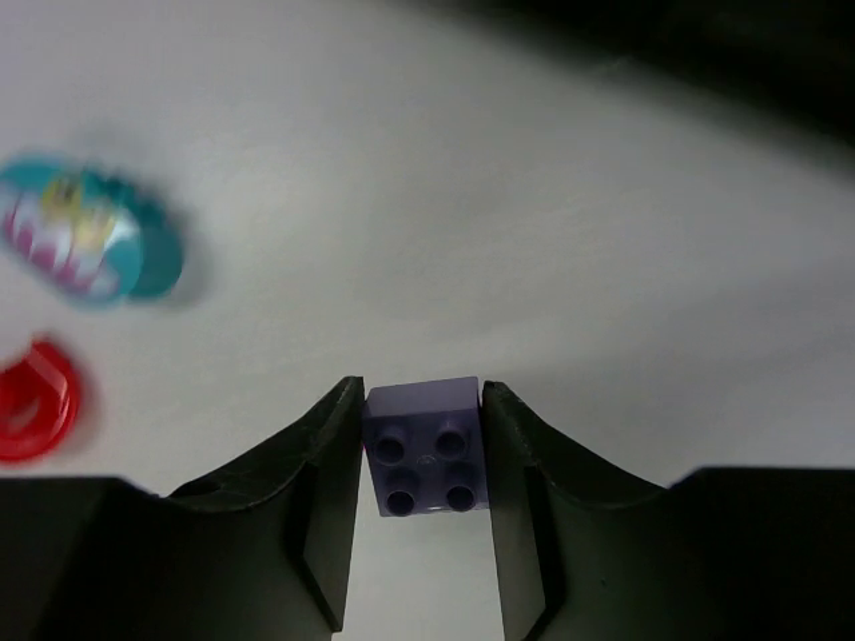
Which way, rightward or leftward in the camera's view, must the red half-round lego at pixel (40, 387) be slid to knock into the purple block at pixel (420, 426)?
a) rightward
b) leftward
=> a
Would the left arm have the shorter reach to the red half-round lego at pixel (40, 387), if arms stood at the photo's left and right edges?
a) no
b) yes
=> b
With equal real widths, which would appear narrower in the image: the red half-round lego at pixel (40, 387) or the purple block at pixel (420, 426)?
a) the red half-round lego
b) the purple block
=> a
